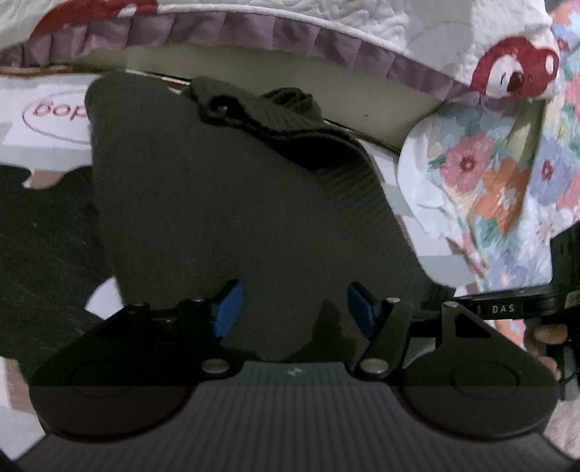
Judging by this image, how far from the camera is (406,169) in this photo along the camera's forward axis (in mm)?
457

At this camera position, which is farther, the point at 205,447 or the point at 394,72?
the point at 394,72

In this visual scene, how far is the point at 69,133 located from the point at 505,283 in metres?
0.693

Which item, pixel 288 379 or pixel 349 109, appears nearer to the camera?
pixel 288 379

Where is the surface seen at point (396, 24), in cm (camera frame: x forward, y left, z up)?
(28.3, -14.7, 28.9)

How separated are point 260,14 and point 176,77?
0.141 m

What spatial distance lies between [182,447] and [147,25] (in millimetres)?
387

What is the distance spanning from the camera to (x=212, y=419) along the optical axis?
43mm

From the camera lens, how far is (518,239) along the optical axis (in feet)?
1.406

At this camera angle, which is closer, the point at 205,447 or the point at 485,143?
the point at 205,447

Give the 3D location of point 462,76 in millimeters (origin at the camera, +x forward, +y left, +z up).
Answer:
(332, -283, 252)

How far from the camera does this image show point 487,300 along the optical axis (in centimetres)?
18.3

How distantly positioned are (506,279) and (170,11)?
70.3 cm

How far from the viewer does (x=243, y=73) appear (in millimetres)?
341

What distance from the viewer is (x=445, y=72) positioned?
331mm

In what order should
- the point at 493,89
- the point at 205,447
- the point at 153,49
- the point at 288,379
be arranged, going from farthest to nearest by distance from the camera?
the point at 493,89 > the point at 153,49 > the point at 288,379 > the point at 205,447

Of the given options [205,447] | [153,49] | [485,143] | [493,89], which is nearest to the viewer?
[205,447]

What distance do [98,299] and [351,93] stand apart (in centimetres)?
43.8

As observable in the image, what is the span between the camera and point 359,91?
1.319 ft

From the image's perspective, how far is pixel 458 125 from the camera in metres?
0.443

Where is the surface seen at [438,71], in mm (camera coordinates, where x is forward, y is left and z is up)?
(331, -231, 249)

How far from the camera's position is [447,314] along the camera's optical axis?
0.279ft

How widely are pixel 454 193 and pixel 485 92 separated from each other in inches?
9.19
